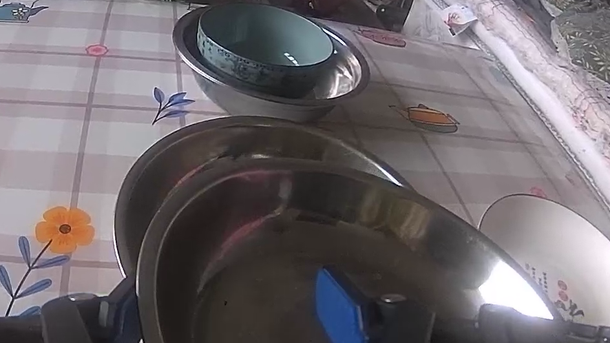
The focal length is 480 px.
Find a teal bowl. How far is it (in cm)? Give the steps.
Pixel: (273, 50)
Opposite edges: (198, 22), (323, 68)
Apparent span = √((323 − 198)² + (68 − 22)²) = 133 px
True span ≈ 11.0 cm
Distance = focal length × true span ÷ apparent span = 480 × 11.0 ÷ 133 = 39.7 cm
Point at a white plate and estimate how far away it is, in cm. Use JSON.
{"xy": [568, 257], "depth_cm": 32.3}
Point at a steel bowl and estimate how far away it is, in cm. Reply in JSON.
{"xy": [198, 146], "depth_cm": 29.5}
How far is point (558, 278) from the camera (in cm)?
31.0
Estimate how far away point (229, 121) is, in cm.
30.6
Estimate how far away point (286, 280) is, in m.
0.177
